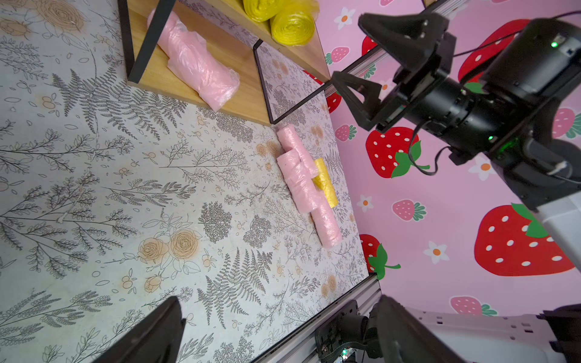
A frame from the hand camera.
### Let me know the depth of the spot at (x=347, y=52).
72.5 cm

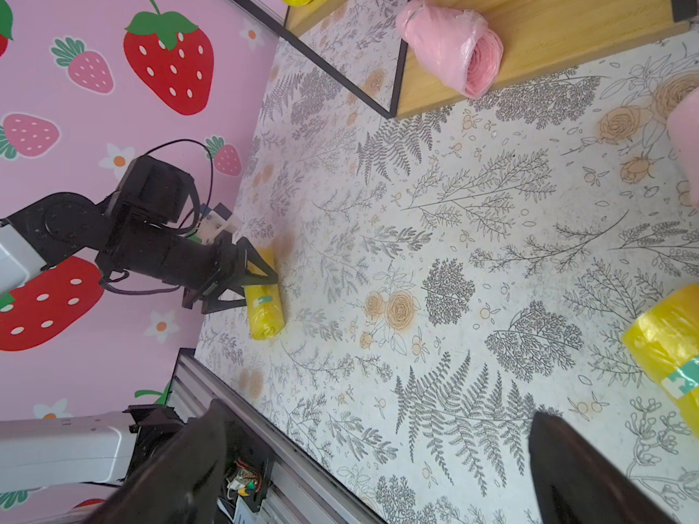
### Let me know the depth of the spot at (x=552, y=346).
27.5 cm

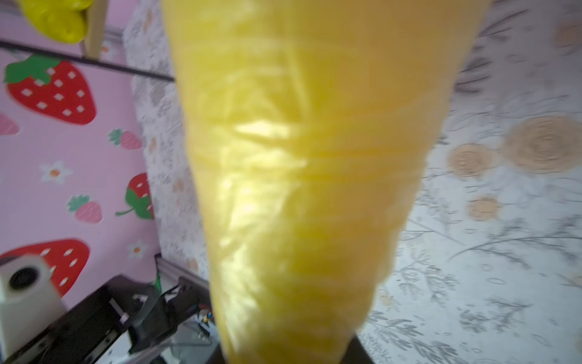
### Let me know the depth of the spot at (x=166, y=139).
56.3 cm

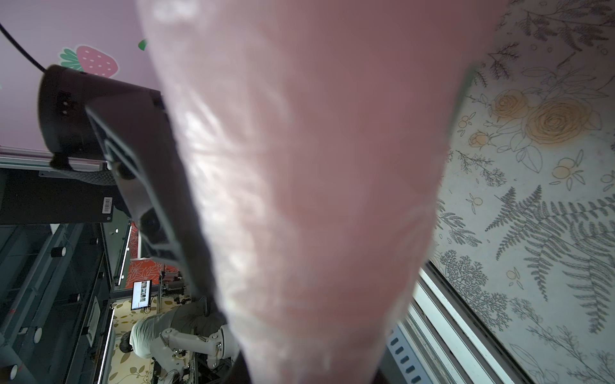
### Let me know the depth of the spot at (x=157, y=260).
10.8 cm

